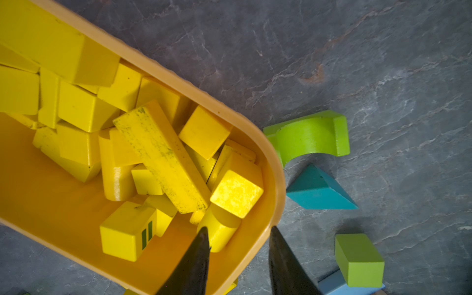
(1) Relative to the hand, does the teal wedge fall on the left or right?
Solution: Right
(2) Move the jaws to point at the green arch: how far each way?
Solution: Right: 60 millimeters / up: 33 millimeters
(3) How far in the gripper's pointing direction does the yellow cylinder lie beyond the fingertips?
Solution: 26 millimeters
(4) Verify: TCP axis passes within 50 millimeters of the yellow cylinder. True or false?
Solution: True
(5) Moving forward 40 millimeters along where it's aimed, does the hand stay short of the green arch? True or false?
Solution: True
